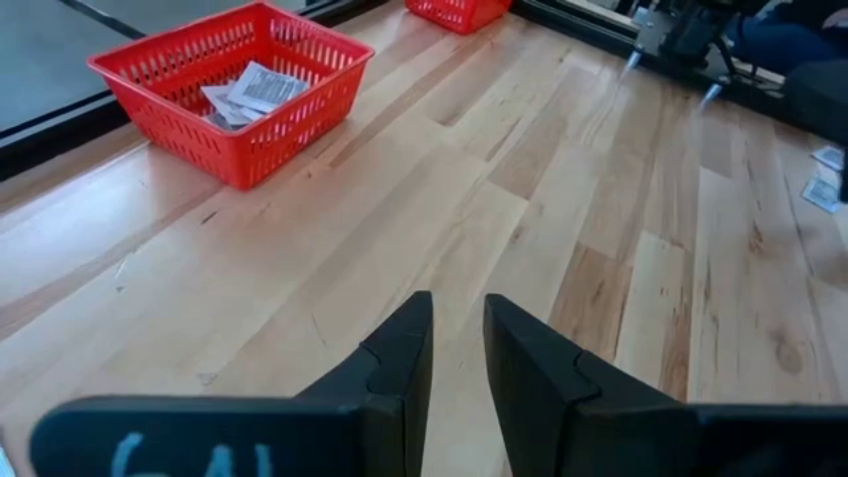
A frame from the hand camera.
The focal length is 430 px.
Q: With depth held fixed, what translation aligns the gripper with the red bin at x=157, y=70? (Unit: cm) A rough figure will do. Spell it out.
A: Left: twenty centimetres and up: seven centimetres
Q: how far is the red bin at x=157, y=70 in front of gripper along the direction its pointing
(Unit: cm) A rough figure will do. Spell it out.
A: Twenty-two centimetres
